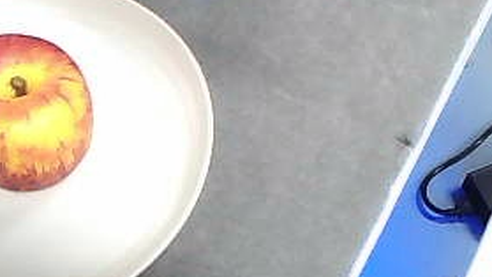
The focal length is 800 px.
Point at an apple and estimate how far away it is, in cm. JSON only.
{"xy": [18, 120], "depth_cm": 38.4}
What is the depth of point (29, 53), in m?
0.396
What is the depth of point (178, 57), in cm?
43.8
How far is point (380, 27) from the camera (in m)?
0.478
